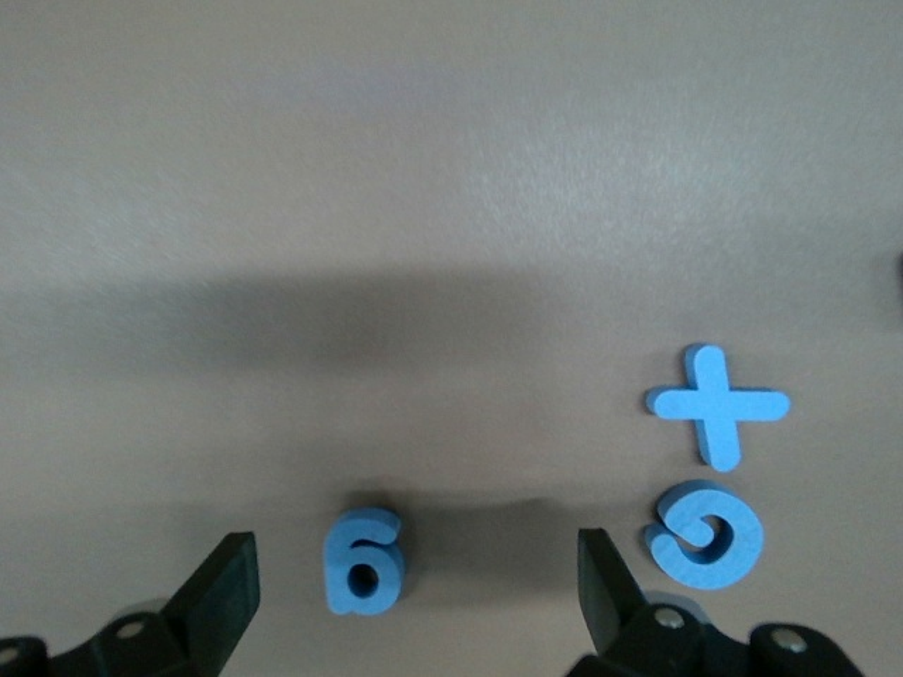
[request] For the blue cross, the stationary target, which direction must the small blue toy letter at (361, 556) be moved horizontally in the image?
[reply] right
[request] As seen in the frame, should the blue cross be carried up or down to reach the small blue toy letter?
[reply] down
